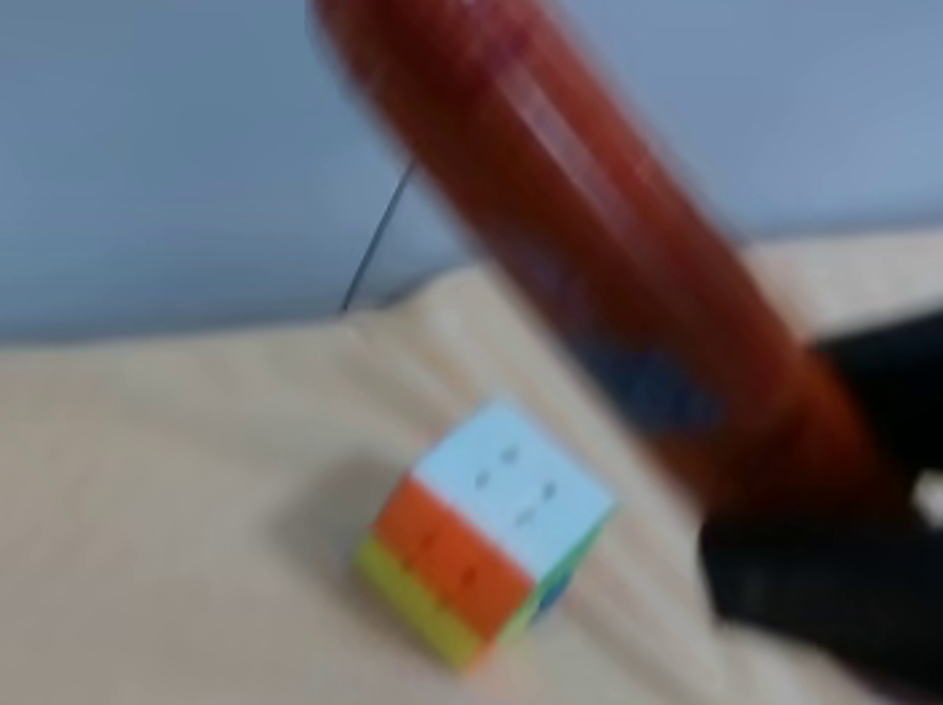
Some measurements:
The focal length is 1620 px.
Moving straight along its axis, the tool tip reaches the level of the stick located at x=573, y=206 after 10.3 centimetres.
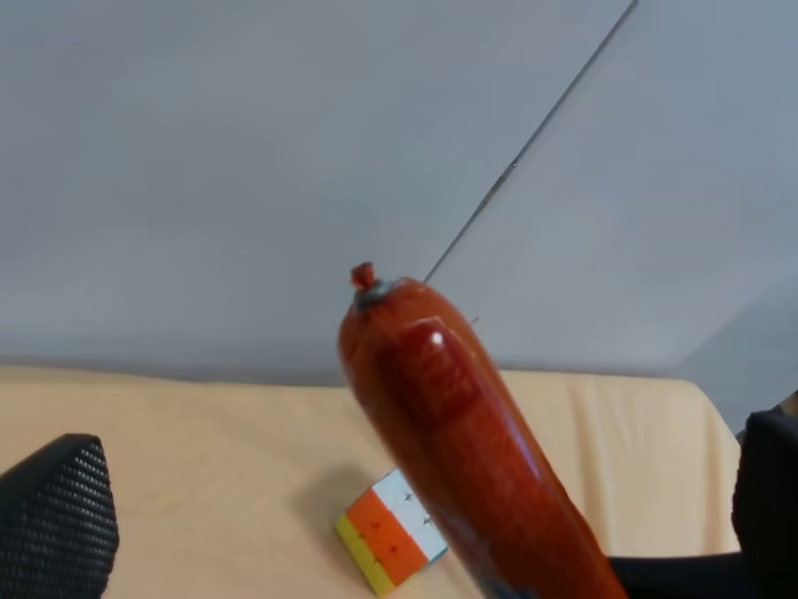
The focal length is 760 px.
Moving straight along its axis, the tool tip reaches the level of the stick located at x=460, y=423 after 2.6 centimetres.
